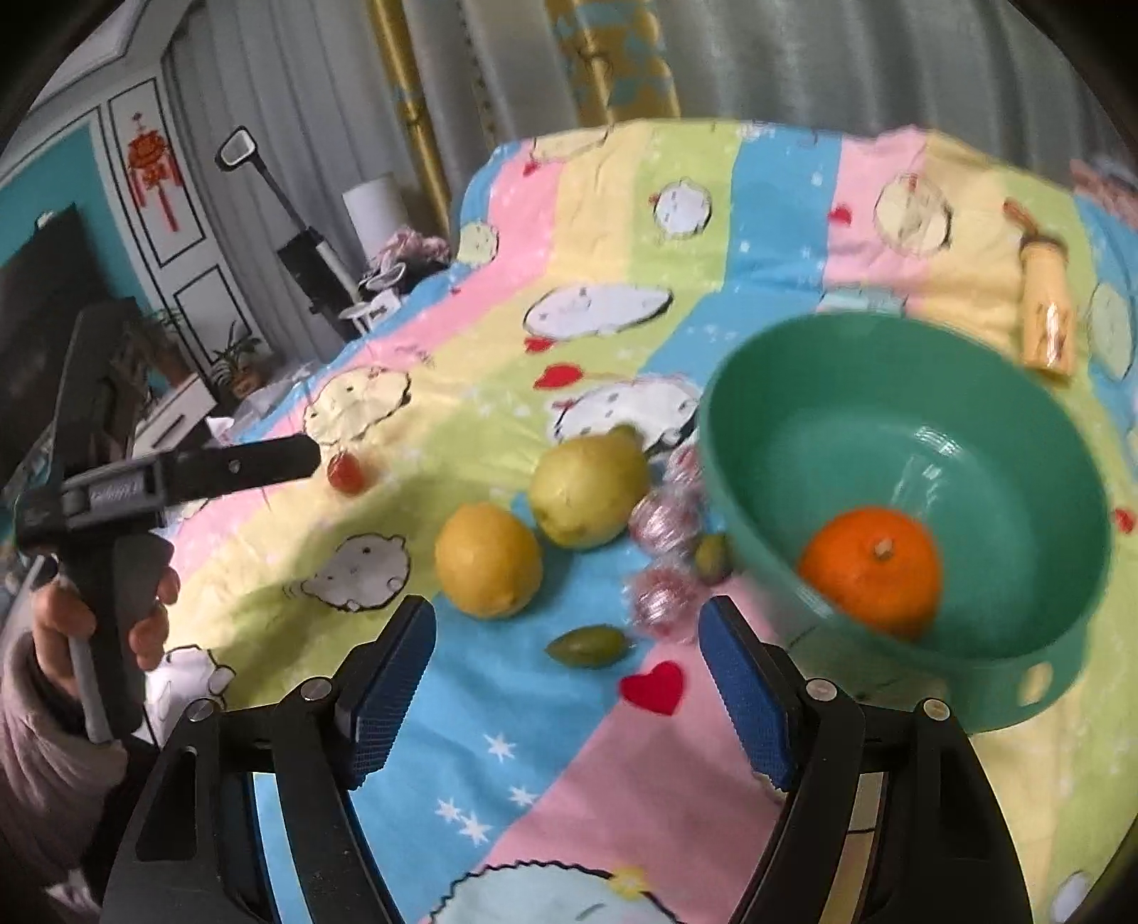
[request] A time-of-flight sensor at the camera times light round trips. Which gives the shorter round trip: the yellow-green pear at pixel 587,490 or the orange at pixel 872,569?
(A) the orange
(B) the yellow-green pear
[reply] A
[request] Towing the yellow-green pear at pixel 587,490 and the orange at pixel 872,569 away from the lens together, is the yellow-green pear at pixel 587,490 the trailing one?
(A) no
(B) yes
[reply] A
[request] If the photo were rotated 180 degrees, would the yellow lemon at pixel 488,560 be to the right or left of the orange at pixel 872,569?
(A) right
(B) left
[reply] A
[request] Would sliding the yellow-green pear at pixel 587,490 a little rightward in the image bring it nearer to the orange at pixel 872,569?
(A) yes
(B) no
[reply] A
